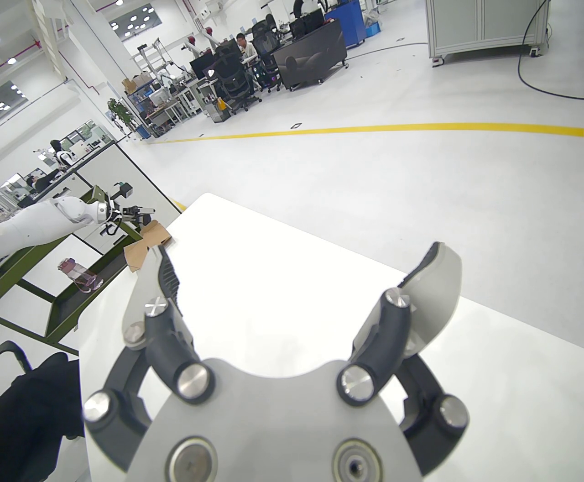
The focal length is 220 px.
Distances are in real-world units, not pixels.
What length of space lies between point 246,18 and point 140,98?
10.288ft

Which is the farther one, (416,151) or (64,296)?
(416,151)

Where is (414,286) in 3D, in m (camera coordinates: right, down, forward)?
(0.047, 0.022, 0.079)

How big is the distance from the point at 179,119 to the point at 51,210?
4.566m

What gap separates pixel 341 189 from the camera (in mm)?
1480

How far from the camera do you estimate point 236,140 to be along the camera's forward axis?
2.843 m

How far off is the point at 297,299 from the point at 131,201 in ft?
5.222

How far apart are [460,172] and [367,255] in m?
0.755

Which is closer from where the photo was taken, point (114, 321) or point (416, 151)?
point (114, 321)

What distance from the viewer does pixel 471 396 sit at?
0.692 ft

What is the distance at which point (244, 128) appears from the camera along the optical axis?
116.99 inches

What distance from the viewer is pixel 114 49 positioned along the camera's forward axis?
3.864m

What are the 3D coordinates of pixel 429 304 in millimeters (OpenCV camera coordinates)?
(51, 27, 75)

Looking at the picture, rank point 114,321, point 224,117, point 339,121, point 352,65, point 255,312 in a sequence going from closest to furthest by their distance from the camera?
point 255,312, point 114,321, point 339,121, point 352,65, point 224,117

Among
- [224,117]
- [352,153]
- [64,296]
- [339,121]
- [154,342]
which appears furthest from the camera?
[224,117]

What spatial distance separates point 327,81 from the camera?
3.060 meters

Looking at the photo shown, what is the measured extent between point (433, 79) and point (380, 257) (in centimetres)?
204.9

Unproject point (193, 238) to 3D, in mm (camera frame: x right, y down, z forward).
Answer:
(-278, 28, 638)

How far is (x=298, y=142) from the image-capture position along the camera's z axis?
218.5 centimetres

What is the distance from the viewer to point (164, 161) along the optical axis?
11.063 ft

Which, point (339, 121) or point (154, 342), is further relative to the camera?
point (339, 121)

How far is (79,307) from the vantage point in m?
0.876

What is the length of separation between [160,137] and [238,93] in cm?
224.1
